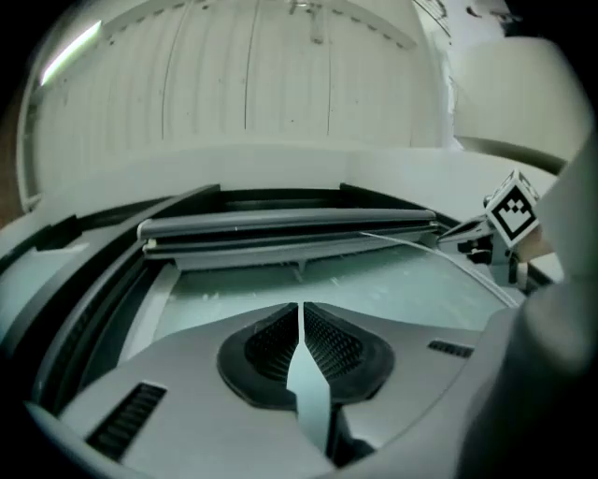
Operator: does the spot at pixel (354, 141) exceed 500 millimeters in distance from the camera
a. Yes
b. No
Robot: a. Yes
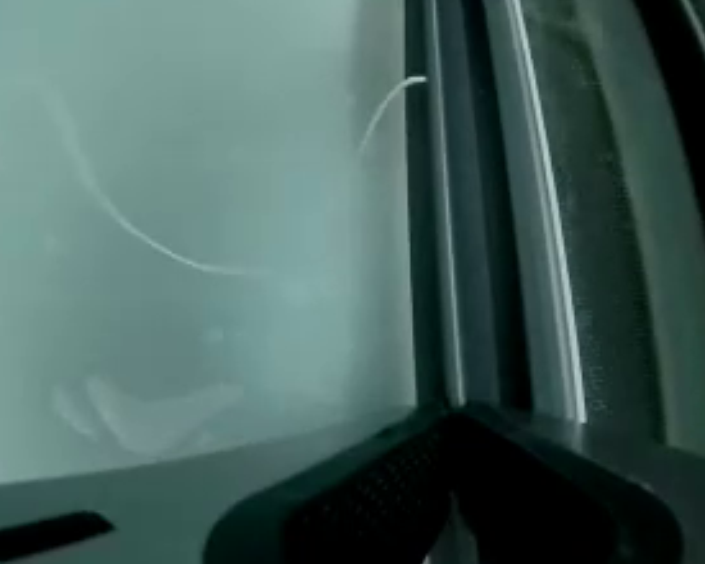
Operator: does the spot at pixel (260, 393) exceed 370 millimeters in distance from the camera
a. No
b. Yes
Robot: a. No
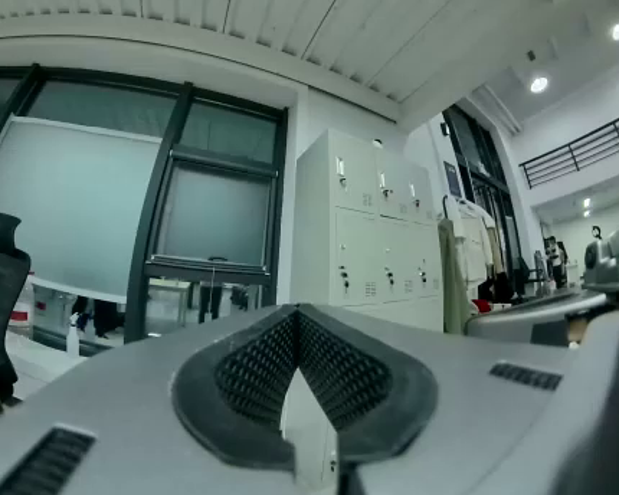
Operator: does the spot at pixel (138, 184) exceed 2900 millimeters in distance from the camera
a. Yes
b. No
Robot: b. No
